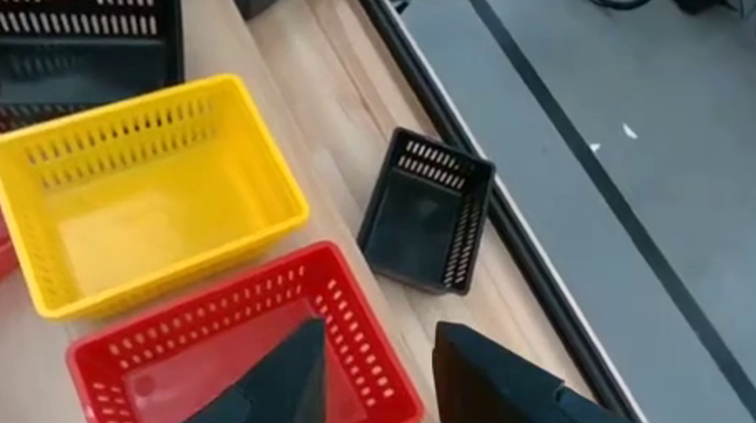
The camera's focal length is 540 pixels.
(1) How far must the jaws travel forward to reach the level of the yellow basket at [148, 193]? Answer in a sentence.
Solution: To be level with the yellow basket at [148, 193], the gripper must still advance 9.9 inches.
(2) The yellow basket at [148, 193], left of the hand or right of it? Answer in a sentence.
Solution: To center on the yellow basket at [148, 193], the arm must translate left.
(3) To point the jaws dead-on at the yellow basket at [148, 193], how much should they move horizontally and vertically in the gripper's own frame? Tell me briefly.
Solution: Go 5.3 inches to the left and 1.5 inches down.
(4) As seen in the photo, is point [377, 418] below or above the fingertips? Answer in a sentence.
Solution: Point [377, 418] appears below the fingertips in the photo.
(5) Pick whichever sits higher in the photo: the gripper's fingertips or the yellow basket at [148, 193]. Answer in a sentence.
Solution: The yellow basket at [148, 193] is higher in the photo.
